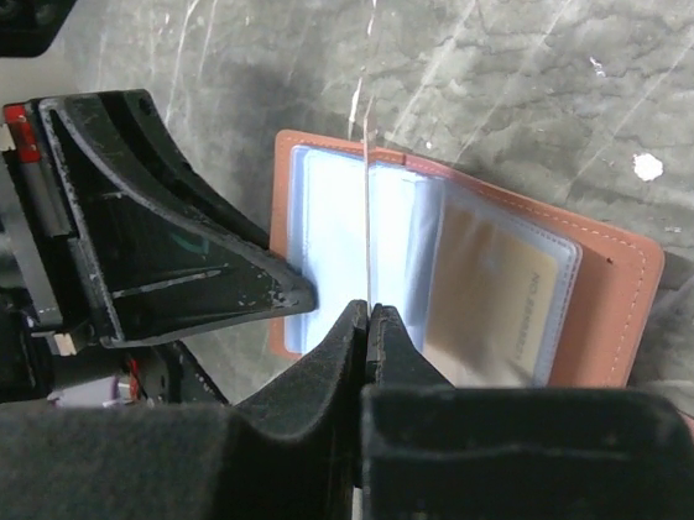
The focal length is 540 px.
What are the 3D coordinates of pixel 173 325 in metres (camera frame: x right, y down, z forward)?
(-0.073, 0.028, 0.236)

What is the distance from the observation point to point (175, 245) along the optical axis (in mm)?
227

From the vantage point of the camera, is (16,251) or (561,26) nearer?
(561,26)

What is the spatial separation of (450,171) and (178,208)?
0.368 ft

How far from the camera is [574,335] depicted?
0.142 metres

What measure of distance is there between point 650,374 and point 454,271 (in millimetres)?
67

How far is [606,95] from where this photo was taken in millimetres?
135

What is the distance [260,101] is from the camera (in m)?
0.270

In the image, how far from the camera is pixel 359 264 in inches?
8.22

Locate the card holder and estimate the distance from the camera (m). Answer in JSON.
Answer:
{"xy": [617, 282], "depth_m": 0.131}

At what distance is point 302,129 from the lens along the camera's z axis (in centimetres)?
24.5

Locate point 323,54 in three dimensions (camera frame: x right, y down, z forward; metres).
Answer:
(-0.010, -0.086, 0.225)

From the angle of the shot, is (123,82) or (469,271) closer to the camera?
(469,271)

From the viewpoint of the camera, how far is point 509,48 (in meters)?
0.156

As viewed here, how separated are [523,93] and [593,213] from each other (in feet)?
0.136

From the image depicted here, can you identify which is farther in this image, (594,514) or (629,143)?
(629,143)

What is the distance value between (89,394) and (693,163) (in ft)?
1.570

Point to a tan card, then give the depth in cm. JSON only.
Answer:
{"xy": [492, 303], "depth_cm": 16.4}

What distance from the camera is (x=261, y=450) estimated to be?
4.3cm
